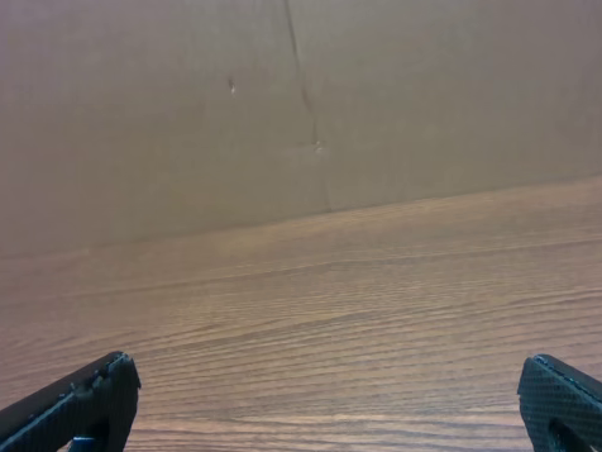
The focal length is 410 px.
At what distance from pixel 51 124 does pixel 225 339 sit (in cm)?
47.6

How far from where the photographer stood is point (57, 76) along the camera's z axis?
24.35 inches

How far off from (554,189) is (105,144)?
2.197ft

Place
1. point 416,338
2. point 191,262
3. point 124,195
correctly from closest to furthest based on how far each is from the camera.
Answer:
point 416,338 → point 191,262 → point 124,195

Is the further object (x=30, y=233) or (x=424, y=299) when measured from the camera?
(x=30, y=233)

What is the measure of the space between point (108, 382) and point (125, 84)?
2.002 ft

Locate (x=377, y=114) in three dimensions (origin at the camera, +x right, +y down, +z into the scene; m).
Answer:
(0.108, -0.155, 0.567)

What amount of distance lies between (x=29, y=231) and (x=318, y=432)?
2.301ft

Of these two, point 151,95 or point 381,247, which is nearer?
point 381,247

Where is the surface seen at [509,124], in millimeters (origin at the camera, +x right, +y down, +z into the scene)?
(286, -139, 542)

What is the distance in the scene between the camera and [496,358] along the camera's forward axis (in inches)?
12.36

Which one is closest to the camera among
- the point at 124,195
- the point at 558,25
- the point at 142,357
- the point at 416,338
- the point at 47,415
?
the point at 47,415

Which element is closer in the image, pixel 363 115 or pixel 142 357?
pixel 142 357

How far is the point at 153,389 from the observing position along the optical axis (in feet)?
1.257

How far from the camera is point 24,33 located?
59.8 centimetres

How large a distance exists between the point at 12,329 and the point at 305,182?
43.7 cm

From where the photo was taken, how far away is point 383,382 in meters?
0.322

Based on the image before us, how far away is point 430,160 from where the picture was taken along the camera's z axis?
1.909ft

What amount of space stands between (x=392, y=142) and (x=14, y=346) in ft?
1.797

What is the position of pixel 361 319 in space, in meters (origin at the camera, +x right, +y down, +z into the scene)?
(0.059, 0.091, 0.399)

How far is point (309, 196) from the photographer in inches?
25.26

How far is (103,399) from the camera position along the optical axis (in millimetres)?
84

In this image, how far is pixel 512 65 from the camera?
1.670 feet
